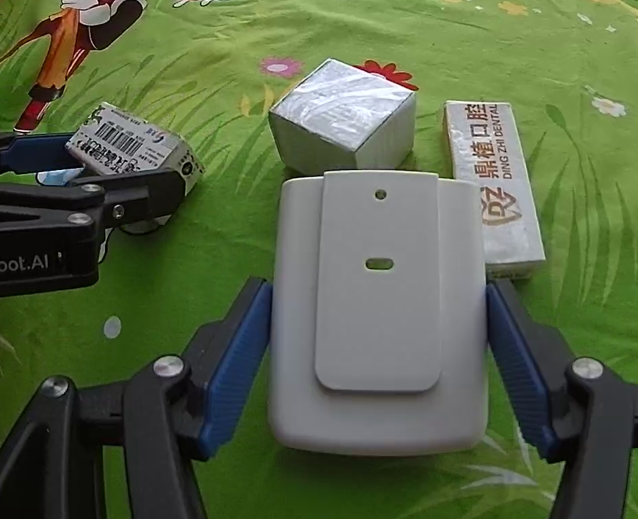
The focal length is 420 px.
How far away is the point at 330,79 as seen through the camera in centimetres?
15.7

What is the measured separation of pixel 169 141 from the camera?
0.159 meters

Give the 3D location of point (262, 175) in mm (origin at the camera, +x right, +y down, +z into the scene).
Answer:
(-25, -36, 182)

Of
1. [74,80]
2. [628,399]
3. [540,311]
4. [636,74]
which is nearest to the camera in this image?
[628,399]

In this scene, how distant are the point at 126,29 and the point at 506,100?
28.1 centimetres

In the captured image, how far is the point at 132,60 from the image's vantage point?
0.244m

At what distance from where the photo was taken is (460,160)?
151 millimetres

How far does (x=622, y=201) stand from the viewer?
14.7 cm

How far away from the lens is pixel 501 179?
0.474ft

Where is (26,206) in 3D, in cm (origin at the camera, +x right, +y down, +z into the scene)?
(-9.0, -1.0, 10.5)

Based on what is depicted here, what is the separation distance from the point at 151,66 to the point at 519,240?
237mm

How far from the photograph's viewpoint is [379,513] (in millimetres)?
118

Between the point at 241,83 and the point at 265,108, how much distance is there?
0.088 feet

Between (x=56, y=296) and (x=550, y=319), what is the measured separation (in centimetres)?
20.6

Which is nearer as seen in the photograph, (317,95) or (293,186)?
(293,186)

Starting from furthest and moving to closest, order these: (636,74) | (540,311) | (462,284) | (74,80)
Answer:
(74,80), (636,74), (540,311), (462,284)

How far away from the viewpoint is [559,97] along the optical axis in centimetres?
17.8

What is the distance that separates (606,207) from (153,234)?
19.6 centimetres

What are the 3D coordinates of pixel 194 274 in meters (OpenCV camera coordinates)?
(-0.050, 0.007, 0.165)

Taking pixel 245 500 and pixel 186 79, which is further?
pixel 186 79

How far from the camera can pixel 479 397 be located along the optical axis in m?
0.100

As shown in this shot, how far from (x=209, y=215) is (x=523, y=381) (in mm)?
138
